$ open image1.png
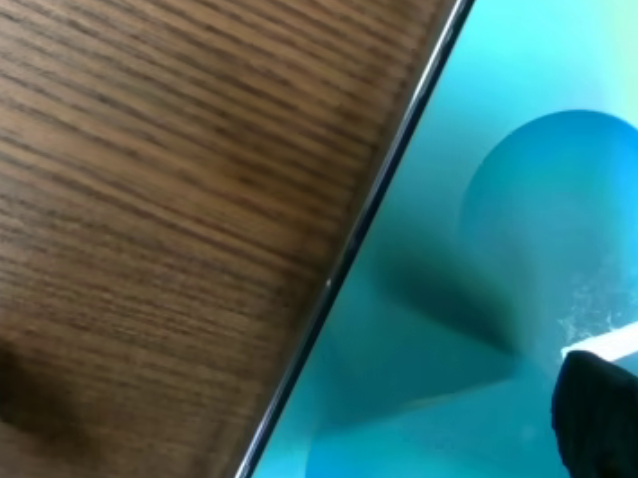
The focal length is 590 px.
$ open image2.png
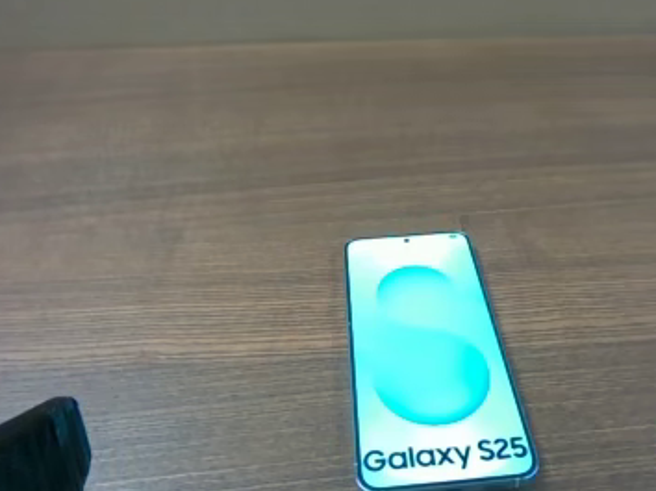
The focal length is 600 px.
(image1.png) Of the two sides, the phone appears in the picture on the right.
